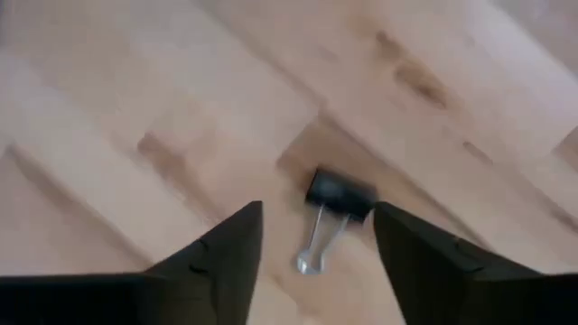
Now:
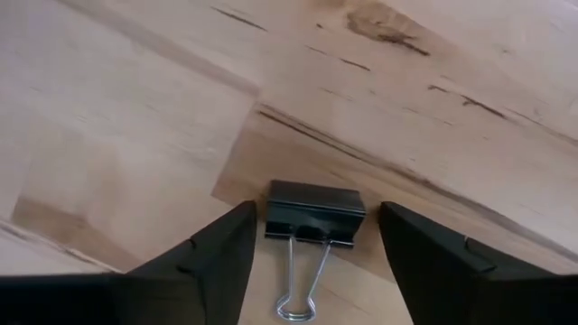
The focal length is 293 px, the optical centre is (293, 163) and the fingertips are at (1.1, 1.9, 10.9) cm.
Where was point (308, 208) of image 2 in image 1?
[337, 191]
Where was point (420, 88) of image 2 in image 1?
[435, 128]
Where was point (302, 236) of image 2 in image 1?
[329, 208]
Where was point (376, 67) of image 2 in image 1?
[409, 106]
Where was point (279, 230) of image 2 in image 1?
[314, 201]
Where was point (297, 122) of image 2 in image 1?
[346, 129]
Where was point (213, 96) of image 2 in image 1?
[293, 99]
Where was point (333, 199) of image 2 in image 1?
[356, 189]
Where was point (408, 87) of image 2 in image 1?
[427, 125]
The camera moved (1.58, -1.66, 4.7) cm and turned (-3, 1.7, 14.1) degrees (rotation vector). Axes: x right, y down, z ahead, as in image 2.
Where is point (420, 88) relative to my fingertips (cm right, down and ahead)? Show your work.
Match in image 1: (435, 128)
Lens distortion: small
With the camera's turn undone = (435, 128) rotated by (3, -1.7, -14.1) degrees = (411, 81)
Disparity in x = 411 - 420 = -9 px, too small to triangulate
Estimated depth: about 10.5 cm
Right of the camera = (x - centre x) * depth / focal length = (420 - 293) * 10.5 / 293 = 4.6 cm
Down from the camera = (y - centre y) * depth / focal length = (88 - 163) * 10.5 / 293 = -2.7 cm
Offset = (right, down, depth) - fingertips = (4.6, -2.7, 10.5) - (1.1, 1.9, 10.9) = (3.5, -4.6, -0.4) cm
Between the fingers? no
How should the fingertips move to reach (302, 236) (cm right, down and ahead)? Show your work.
Match in image 1: (329, 208)
Lens distortion: small
With the camera's turn undone = (329, 208) rotated by (3, -1.7, -14.1) degrees = (328, 183)
Disparity in y = 183 - 236 = -53 px
Pixels from centre = 183 - 163 = 20 px
Depth = (focal length * move down - pixels from centre * move ahead) / disparity = (293 * (-1.66) - 20 * 4.7) / (-53) = (-486.38 - 94) / (-53) = -580.38 / (-53) = 11.0 cm
Right of the camera = (x - centre x) * depth / focal length = (302 - 293) * 11.0 / 293 = 0.3 cm
Down from the camera = (y - centre y) * depth / focal length = (236 - 163) * 11.0 / 293 = 2.7 cm
Offset = (right, down, depth) - fingertips = (0.3, 2.7, 11.0) - (1.1, 1.9, 10.9) = (-0.8, 0.8, 0.1) cm
Between the fingers? yes
